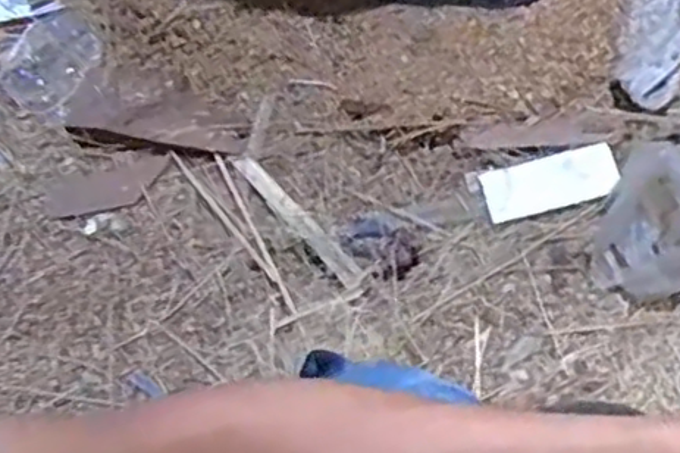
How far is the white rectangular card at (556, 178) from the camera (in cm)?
103.9
